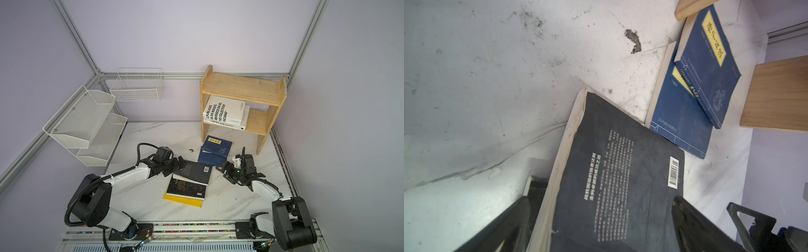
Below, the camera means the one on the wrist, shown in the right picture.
<question>In this picture, how far from the camera is the dark scrap at pixel 634,39? Tell me briefly.</question>
<answer>Estimated at 18.6 centimeters.</answer>
<question>Need depth of the spot at pixel 433,11 from the camera. Tell me briefly.</question>
<answer>It's about 9.5 centimeters away.</answer>
<question>Find the distance between the spot at pixel 724,60 and the camera. Tell me briefly.</question>
<answer>27.2 centimeters, roughly.</answer>
<question>Estimate how far from the lens the spot at pixel 677,154 is. Tell me briefly.</question>
<answer>Somewhere near 23.2 centimeters.</answer>
<question>How far is the spot at pixel 624,65 from where the picture was taken? Tell me briefly.</question>
<answer>It's roughly 18.2 centimeters from the lens.</answer>
<question>What distance separates the spot at pixel 633,157 from the camera? Tell me briefly.</question>
<answer>17.2 centimeters.</answer>
